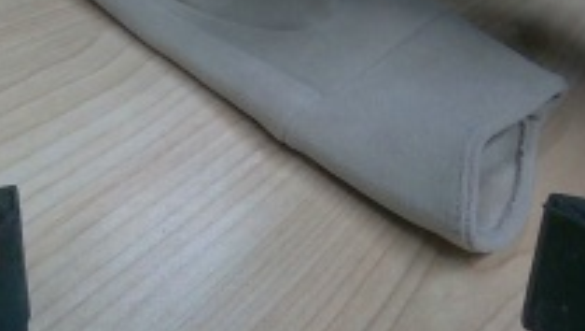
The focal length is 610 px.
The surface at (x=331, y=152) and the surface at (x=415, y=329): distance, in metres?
About 0.051 m, straight-line.

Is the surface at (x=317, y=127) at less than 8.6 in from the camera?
Yes

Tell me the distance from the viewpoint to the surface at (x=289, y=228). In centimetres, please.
I'd estimate 15.2 cm.

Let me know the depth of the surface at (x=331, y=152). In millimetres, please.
166 mm or so.

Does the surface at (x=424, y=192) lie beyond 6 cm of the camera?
Yes

